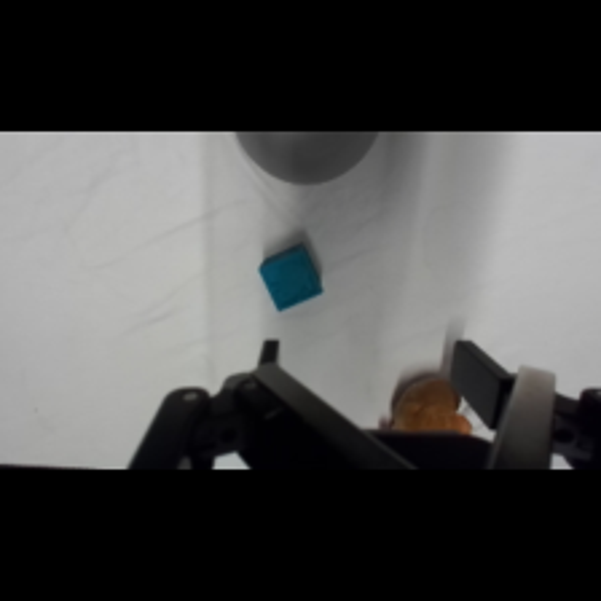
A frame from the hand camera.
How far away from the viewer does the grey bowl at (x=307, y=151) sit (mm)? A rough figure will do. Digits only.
362
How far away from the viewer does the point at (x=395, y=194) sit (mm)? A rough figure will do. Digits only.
380
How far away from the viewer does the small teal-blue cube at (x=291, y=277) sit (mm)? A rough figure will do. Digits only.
360
